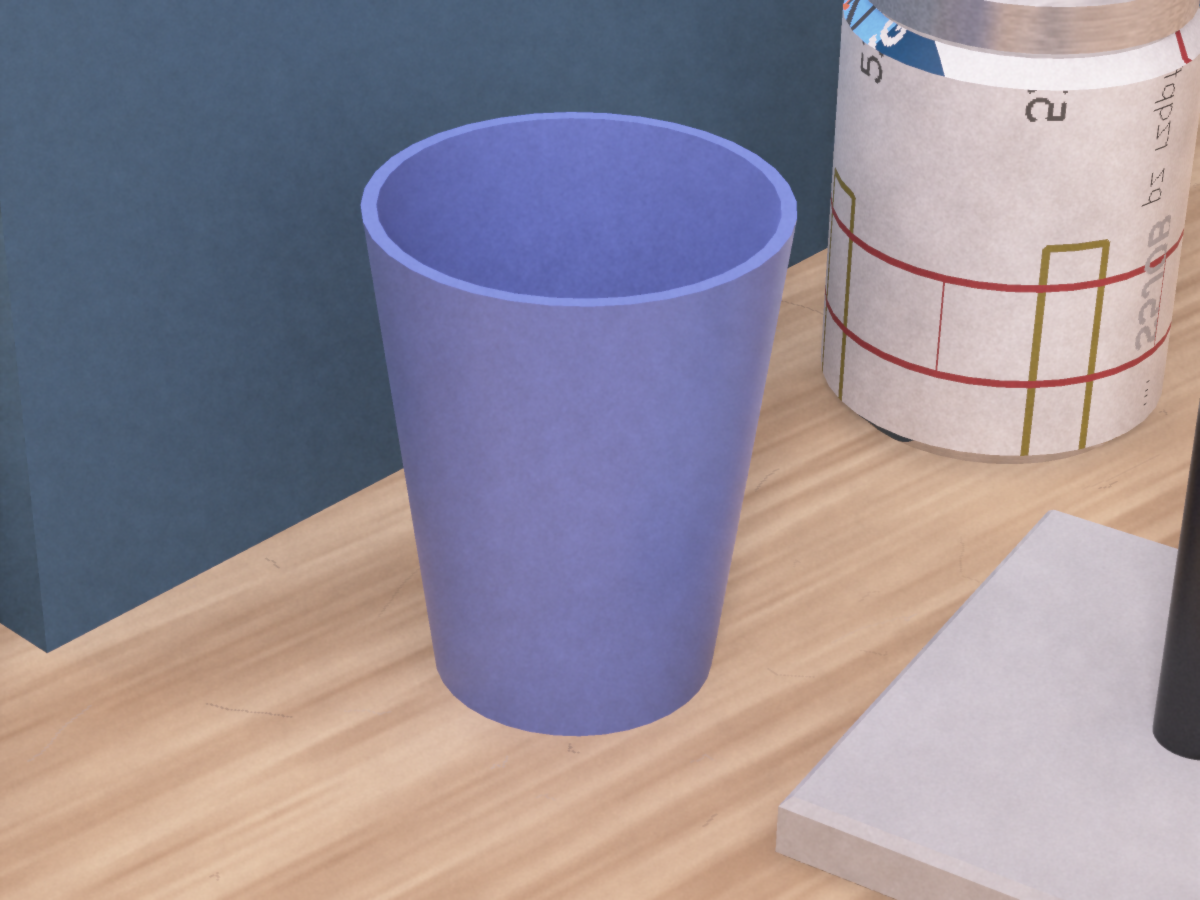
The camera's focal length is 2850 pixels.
### Quick one: depth of the cup located at (576, 401)?
a. 530 millimeters
b. 1256 millimeters
c. 1935 millimeters
d. 816 millimeters
a

### how wide would u say the cup located at (576, 401) is
a. 26 millimeters
b. 16 millimeters
c. 72 millimeters
d. 44 millimeters
c

### How long is the cup located at (576, 401)?
a. 26 millimeters
b. 58 millimeters
c. 126 millimeters
d. 275 millimeters
c

